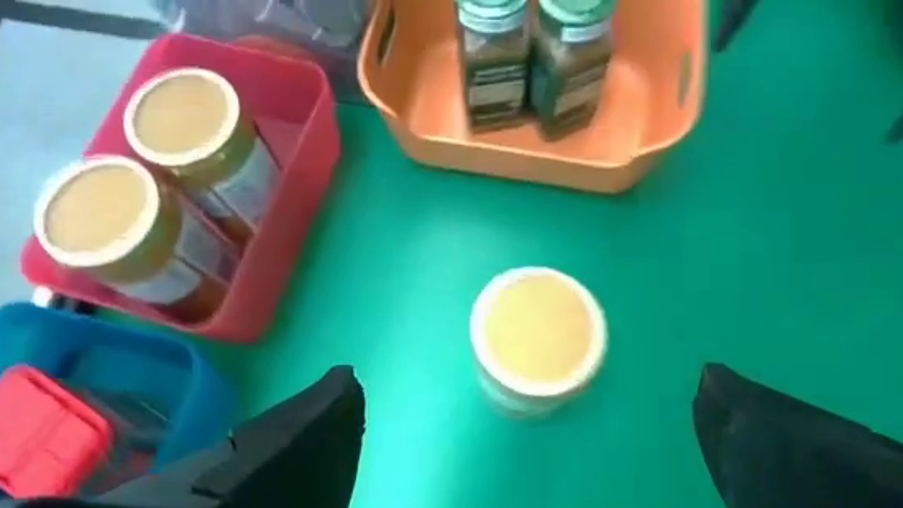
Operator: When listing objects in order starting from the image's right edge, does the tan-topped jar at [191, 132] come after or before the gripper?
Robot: After
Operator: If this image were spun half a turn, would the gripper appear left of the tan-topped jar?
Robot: Yes
